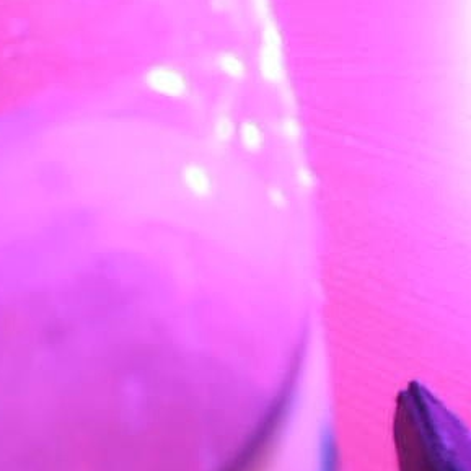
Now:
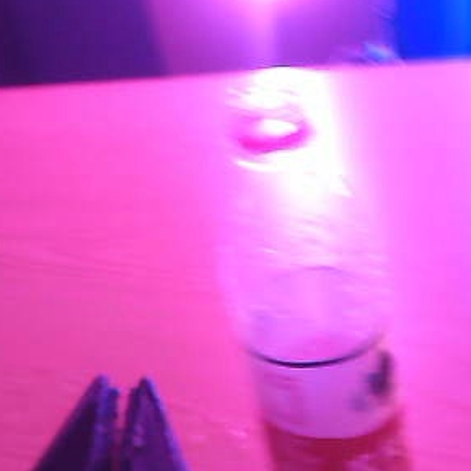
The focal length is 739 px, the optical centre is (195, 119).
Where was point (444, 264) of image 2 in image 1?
out of view
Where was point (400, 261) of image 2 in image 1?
out of view
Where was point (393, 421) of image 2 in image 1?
out of view
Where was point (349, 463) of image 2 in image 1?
out of view
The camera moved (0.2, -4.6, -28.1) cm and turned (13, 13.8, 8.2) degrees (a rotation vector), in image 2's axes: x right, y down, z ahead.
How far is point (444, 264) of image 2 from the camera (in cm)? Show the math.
In image 1: out of view, so can't triangulate
Depth by eye: about 53.6 cm
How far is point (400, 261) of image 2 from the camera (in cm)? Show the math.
In image 1: out of view, so can't triangulate
Depth by eye: about 55.1 cm
